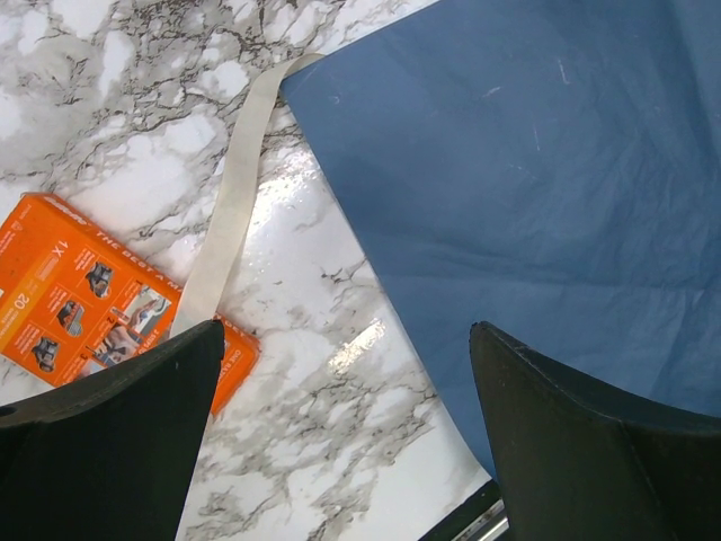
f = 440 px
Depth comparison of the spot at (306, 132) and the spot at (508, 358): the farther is the spot at (306, 132).
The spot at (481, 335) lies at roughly 5 in from the camera.
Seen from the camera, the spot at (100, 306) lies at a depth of 11 in.
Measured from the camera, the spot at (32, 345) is 11 in away.
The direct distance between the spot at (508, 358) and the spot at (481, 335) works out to 1 in.
